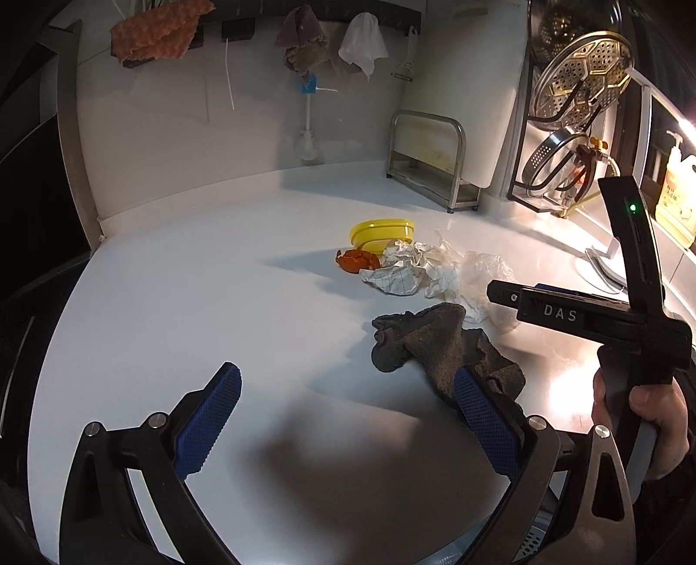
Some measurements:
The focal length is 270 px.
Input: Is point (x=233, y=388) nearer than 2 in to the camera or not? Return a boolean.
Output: False
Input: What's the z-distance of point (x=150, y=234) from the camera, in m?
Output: About 0.375 m
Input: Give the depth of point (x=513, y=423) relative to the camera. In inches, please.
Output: About 2.6 in
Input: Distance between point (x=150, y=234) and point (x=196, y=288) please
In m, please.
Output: About 0.236 m
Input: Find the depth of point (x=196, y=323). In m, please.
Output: About 0.228 m
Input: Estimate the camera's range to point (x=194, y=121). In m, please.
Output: About 0.358 m
